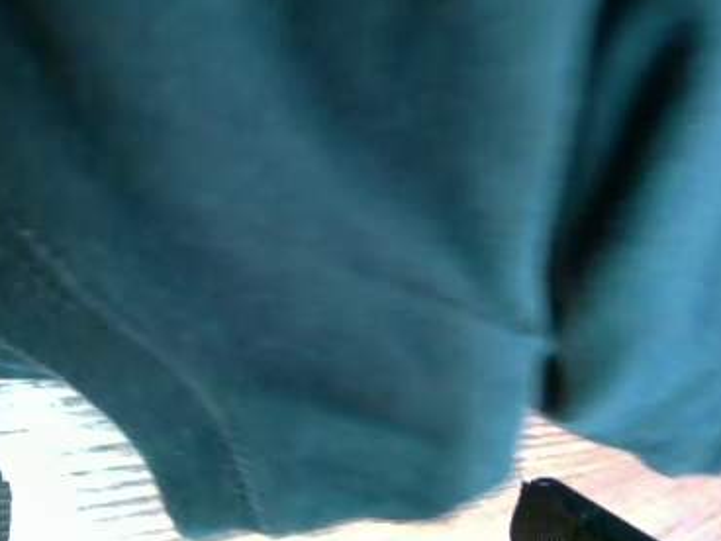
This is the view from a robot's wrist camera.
The in-plane displacement between the gripper axis and the garment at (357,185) amounts to 1 centimeter right and 4 centimeters up.
The camera depth at the garment is 9 centimeters.
